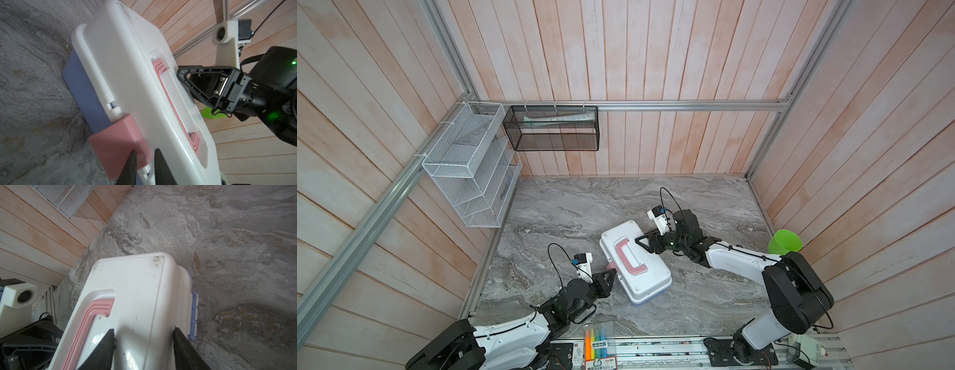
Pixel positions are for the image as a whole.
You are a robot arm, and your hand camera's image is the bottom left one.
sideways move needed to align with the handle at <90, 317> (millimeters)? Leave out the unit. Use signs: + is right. -63
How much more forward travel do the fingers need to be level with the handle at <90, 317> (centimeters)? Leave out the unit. 3.3
